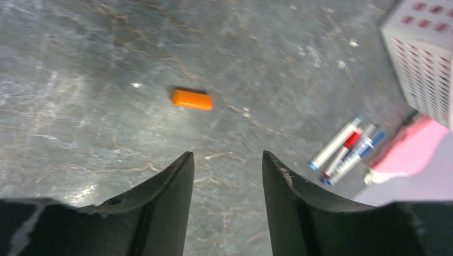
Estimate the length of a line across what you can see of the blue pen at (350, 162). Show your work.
True size ≈ 14.5 cm
Opposite edges: (326, 183), (385, 134)
Size in the image = √((385 − 326)² + (183 − 134)²) = 77 px
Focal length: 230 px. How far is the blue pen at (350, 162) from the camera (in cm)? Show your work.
Distance from the camera = focal length × true size / size in the image = 230 × 14.5 / 77 = 43.3 cm
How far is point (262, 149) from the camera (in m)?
0.283
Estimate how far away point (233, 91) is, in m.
0.205
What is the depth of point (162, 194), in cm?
8.1
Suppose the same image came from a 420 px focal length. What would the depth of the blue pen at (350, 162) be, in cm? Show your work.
Distance from the camera = focal length × true size / size in the image = 420 × 14.5 / 77 = 79.1 cm
